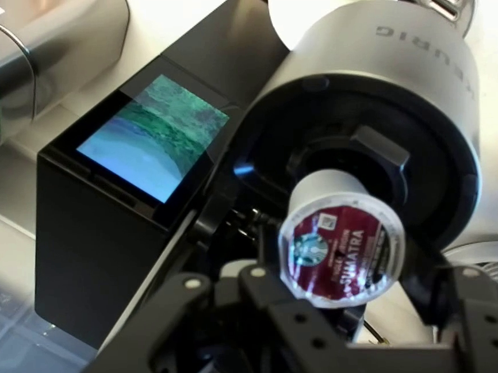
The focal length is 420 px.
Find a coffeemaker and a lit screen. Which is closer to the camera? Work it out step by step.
Coffeemaker: at (389, 51), depth ≈ 18.2 cm
Lit screen: at (153, 138), depth ≈ 25.5 cm
Compare the depths: 18.2 < 25.5
Closer to the camera: coffeemaker
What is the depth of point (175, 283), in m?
0.12
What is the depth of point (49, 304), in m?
0.35
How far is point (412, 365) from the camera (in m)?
0.09
